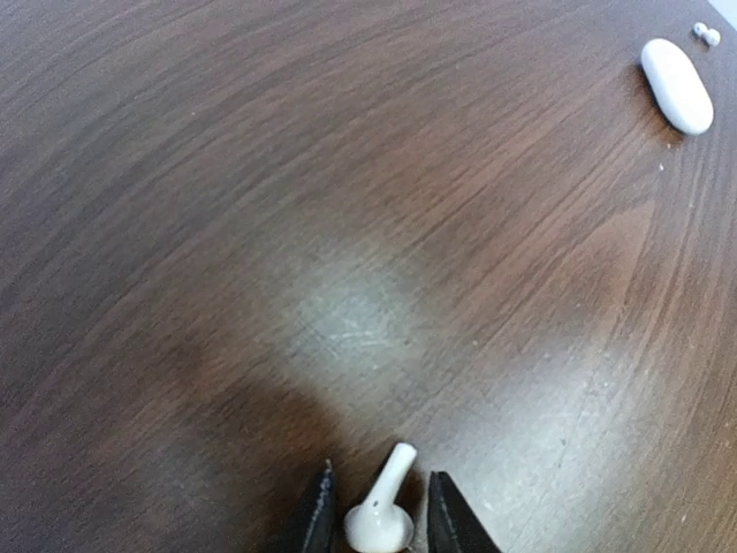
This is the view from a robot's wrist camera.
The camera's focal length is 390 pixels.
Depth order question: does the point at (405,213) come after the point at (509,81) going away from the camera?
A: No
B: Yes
A
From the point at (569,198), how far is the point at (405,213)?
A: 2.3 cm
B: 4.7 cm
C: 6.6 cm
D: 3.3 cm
C
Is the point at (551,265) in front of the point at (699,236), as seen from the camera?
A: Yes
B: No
A
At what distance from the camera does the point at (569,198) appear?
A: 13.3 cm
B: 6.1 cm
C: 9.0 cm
A
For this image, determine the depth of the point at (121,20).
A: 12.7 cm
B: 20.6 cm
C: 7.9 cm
A
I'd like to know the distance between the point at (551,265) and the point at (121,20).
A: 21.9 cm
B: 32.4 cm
A
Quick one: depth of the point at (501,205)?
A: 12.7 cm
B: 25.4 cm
A
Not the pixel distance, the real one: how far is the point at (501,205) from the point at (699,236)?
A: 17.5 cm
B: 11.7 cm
B
